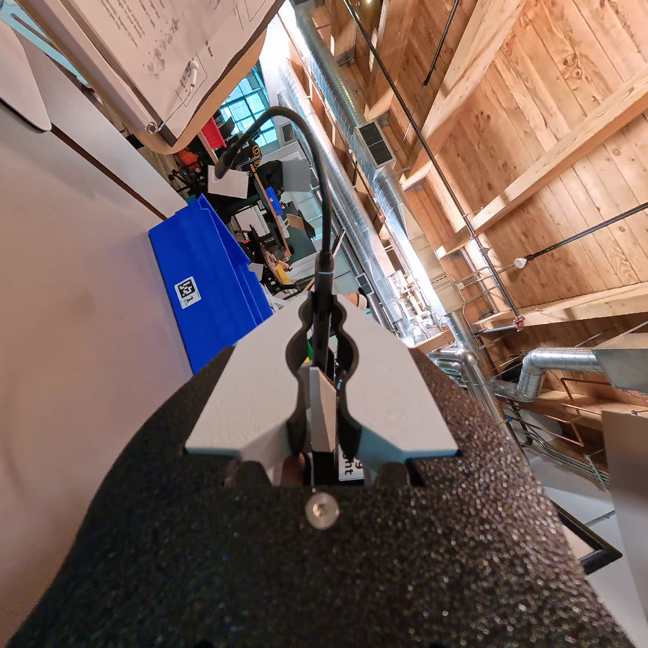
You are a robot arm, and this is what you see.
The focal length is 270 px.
Query: For this image, is the camera closer to the spot at (244, 548) or not, when compared with the spot at (0, 521)? Answer yes or no.
Result: Yes
Query: How far off is the spot at (0, 273) from whoever took this picture?
Result: Roughly 0.178 m
Query: Relative to the camera, is the spot at (623, 621) nearer than the spot at (124, 305)? Answer yes or no.
Result: No
Query: Please compute the straight-line distance between the spot at (318, 272) and the spot at (0, 521).
Result: Roughly 0.187 m
Query: Checking: how far is the spot at (498, 153) from my camera right now?
Result: Roughly 2.897 m
Query: Range to the spot at (318, 272)?
Result: Roughly 0.126 m
Query: Estimate how far the spot at (0, 273) lies from the spot at (498, 153) in the physical scene.
Result: Roughly 3.857 m
